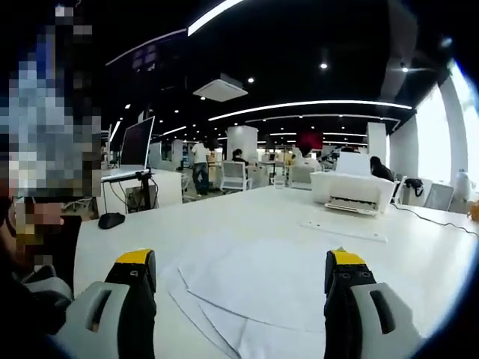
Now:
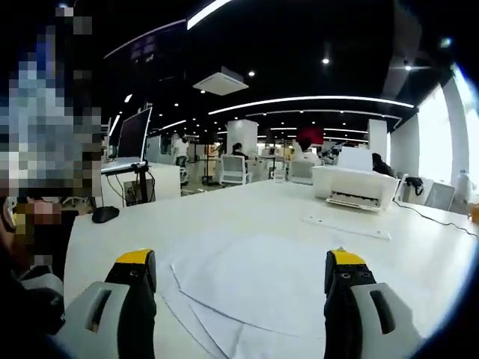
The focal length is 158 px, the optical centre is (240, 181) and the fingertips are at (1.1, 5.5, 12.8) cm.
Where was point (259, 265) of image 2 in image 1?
[260, 268]
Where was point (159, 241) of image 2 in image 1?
[165, 246]
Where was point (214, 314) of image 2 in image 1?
[221, 311]
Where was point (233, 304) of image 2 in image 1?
[237, 302]
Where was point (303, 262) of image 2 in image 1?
[301, 265]
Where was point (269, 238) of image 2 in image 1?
[269, 242]
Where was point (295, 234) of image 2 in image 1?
[294, 239]
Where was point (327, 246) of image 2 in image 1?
[326, 247]
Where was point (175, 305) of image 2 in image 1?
[184, 304]
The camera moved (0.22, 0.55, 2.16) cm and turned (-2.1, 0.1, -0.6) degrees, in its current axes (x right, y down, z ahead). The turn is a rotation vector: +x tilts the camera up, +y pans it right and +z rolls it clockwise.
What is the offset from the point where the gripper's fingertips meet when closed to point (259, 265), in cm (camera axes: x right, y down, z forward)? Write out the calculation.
Same point in image 1: (260, 268)
Lens distortion: too large to triangulate
Depth ≈ 23.5 cm
Right of the camera ≈ 3.2 cm
Down from the camera ≈ 13.9 cm
Offset = (right, down, depth) - fingertips = (3.2, 13.9, 23.5) - (1.1, 5.5, 12.8) = (2.1, 8.4, 10.7) cm
Between the fingers? no
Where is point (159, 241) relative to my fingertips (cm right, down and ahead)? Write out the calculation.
Same point in image 1: (165, 246)
Lens distortion: too large to triangulate
Depth ≈ 28.1 cm
Right of the camera ≈ -16.7 cm
Down from the camera ≈ 12.4 cm
Offset = (right, down, depth) - fingertips = (-16.7, 12.4, 28.1) - (1.1, 5.5, 12.8) = (-17.8, 6.9, 15.3) cm
Between the fingers? no
